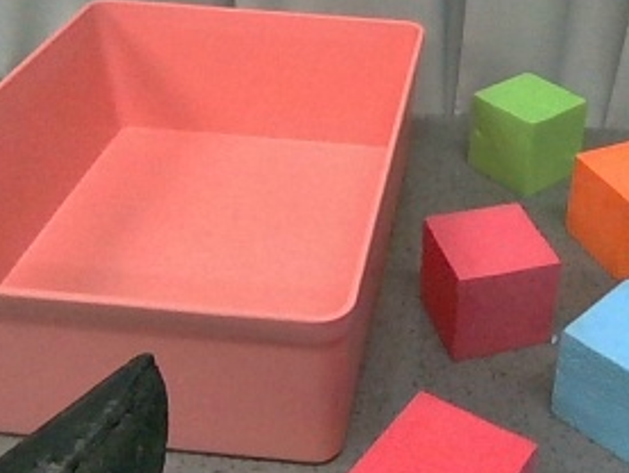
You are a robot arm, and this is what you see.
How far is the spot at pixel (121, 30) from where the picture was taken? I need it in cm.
Around 68.0 cm.
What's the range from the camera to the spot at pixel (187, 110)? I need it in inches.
About 27.9 in from the camera.
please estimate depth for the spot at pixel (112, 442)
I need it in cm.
That's 8.8 cm.
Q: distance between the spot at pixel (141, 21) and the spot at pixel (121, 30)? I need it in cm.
I get 1.8 cm.
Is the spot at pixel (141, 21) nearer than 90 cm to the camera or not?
yes
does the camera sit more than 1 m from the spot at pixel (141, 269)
no
